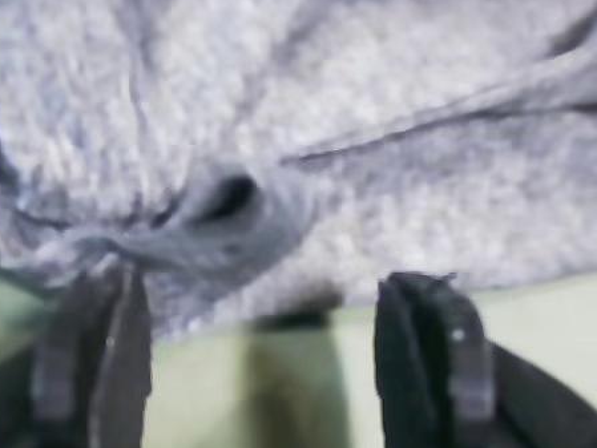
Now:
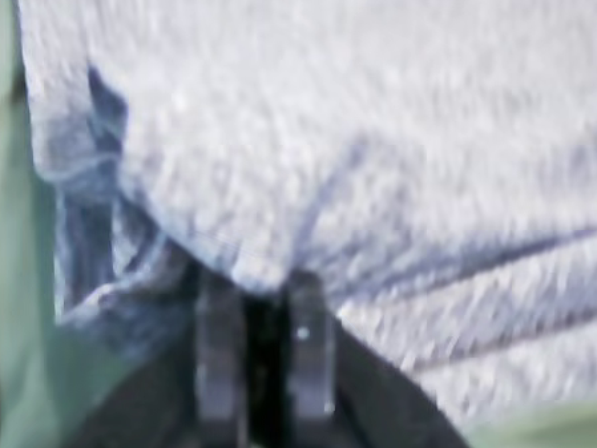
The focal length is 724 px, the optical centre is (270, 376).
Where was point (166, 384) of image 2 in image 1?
on the gripper
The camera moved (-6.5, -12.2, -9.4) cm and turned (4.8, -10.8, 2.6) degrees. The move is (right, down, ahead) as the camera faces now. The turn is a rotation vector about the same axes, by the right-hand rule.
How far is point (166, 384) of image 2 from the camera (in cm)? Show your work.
In image 1: it moves with the camera, so can't triangulate
Estimated depth ≈ 9.6 cm
